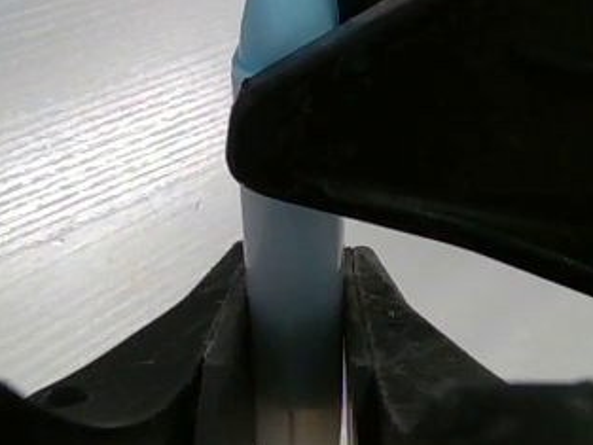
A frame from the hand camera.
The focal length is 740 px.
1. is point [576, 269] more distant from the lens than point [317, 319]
no
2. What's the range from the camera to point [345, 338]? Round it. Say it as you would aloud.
nine centimetres
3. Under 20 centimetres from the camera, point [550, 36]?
yes
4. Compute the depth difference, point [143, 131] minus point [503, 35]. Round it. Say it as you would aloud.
twenty centimetres
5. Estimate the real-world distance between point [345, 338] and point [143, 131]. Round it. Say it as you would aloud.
twenty centimetres
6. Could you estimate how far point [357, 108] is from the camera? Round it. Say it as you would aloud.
eight centimetres
